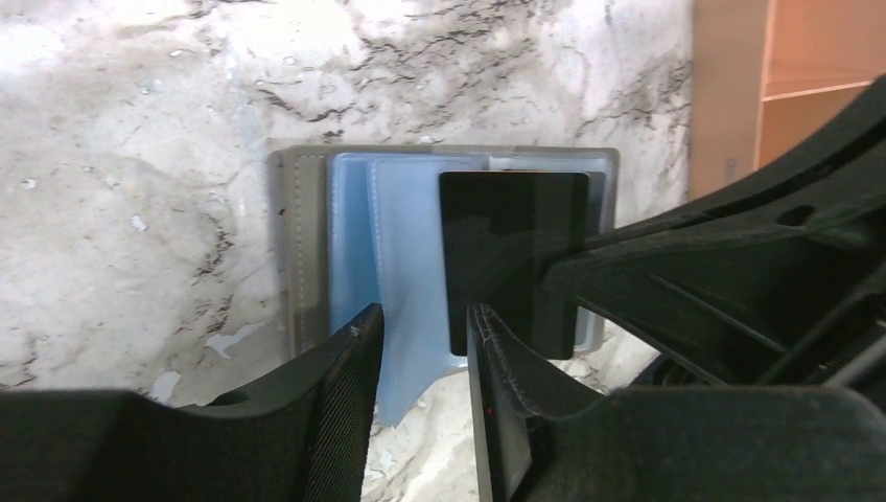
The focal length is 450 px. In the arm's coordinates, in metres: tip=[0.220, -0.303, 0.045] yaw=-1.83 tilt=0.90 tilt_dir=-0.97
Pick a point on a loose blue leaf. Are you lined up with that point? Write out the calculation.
Loose blue leaf: at (413, 315)
Spot straight below the gripper: (396, 300)
Gap right in the picture ~ 0.007 m
Gap up in the picture ~ -0.008 m
Picture right, in the arm's axes = (cos(yaw), sin(yaw)) = (cos(-1.83), sin(-1.83)) = (-0.256, -0.967)
Picture up, in the arm's axes = (-sin(yaw), cos(yaw)) = (0.967, -0.256)
Move = gap right * picture right + gap up * picture up = 0.007 * (-0.256, -0.967) + (-0.008) * (0.967, -0.256) = (-0.010, -0.005) m
Goal = tip + move = (0.220, -0.303) + (-0.010, -0.005) = (0.210, -0.308) m
Length of the move = sqrt((-0.010)**2 + (-0.005)**2) = 0.011 m
Lined up (within 0.02 m)? 0.011 < 0.02, so yes
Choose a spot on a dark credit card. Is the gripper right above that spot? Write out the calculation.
Dark credit card: at (512, 241)
Spot straight below the gripper: (396, 300)
Gap right in the picture ~ 0.042 m
Gap up in the picture ~ 0.018 m
Picture right, in the arm's axes = (cos(yaw), sin(yaw)) = (cos(-1.83), sin(-1.83)) = (-0.256, -0.967)
Picture up, in the arm's axes = (-sin(yaw), cos(yaw)) = (0.967, -0.256)
Move = gap right * picture right + gap up * picture up = 0.042 * (-0.256, -0.967) + 0.018 * (0.967, -0.256) = (0.007, -0.045) m
Goal = tip + move = (0.220, -0.303) + (0.007, -0.045) = (0.227, -0.348) m
Length of the move = sqrt(0.007**2 + (-0.045)**2) = 0.046 m
Lined up (within 0.02 m)? 0.046 >= 0.02, so no
